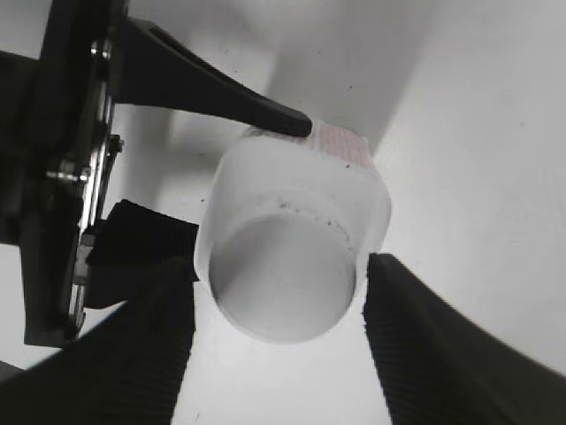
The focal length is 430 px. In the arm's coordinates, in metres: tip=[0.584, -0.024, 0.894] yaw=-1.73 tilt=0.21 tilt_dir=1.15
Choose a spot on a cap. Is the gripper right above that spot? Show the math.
Cap: pixel (281, 277)
Going straight down, the gripper lands at: (280, 287)
Gap right in the image ≈ 0.002 m
Gap up in the image ≈ 0.009 m
Image right, in the arm's axes = (cos(yaw), sin(yaw)) = (cos(-1.73), sin(-1.73)) = (-0.159, -0.987)
Image up, in the arm's axes = (-sin(yaw), cos(yaw)) = (0.987, -0.159)
Move = gap right · image right + gap up · image up = 0.002 · (-0.159, -0.987) + 0.009 · (0.987, -0.159) = (0.009, -0.003) m
Goal = tip + move = (0.584, -0.024) + (0.009, -0.003) = (0.593, -0.027) m
Length of the move = √(0.009² + (-0.003)²) = 0.009 m
Lined up (within 0.02 m)? 0.009 < 0.02, so yes
